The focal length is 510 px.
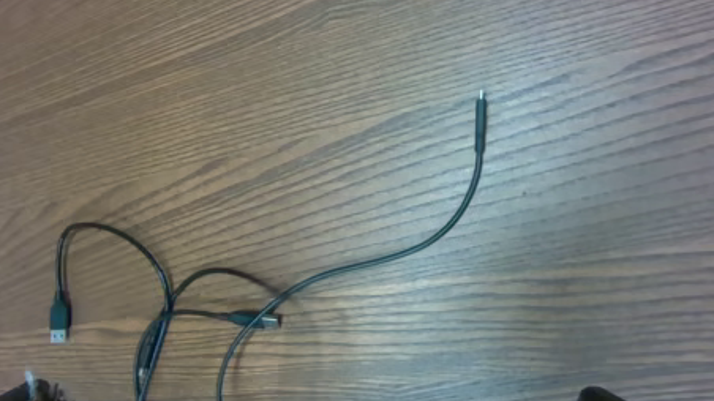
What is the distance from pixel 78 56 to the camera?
46.3 cm

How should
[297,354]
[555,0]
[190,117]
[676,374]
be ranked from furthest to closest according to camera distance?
[190,117] > [297,354] > [555,0] > [676,374]

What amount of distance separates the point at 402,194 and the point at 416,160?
0.027 m

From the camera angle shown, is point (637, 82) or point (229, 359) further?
point (229, 359)

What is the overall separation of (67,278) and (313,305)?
0.251m

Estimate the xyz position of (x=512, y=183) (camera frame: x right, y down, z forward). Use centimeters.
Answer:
(10.3, -1.1, 35.0)

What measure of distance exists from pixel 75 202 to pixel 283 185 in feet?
0.705

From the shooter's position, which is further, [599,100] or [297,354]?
[297,354]

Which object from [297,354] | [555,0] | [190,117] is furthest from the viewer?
[190,117]

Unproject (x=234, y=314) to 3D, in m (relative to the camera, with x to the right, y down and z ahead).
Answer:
(-0.100, 0.093, 0.407)

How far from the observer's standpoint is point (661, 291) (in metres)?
0.323

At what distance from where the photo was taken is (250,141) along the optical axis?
408 mm

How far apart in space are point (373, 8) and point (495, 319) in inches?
9.34

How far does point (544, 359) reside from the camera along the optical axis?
13.43 inches

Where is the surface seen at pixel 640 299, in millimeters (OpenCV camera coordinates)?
(175, 62, 326)

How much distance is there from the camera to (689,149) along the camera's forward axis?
321mm

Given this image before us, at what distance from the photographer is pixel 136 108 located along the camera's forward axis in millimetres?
442

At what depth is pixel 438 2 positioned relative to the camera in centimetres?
36.8

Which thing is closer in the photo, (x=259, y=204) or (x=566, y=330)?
(x=566, y=330)

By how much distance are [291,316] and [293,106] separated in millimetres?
163

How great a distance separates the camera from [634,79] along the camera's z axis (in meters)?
0.331

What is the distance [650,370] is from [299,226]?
9.91 inches

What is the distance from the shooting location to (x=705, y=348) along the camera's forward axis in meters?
0.315
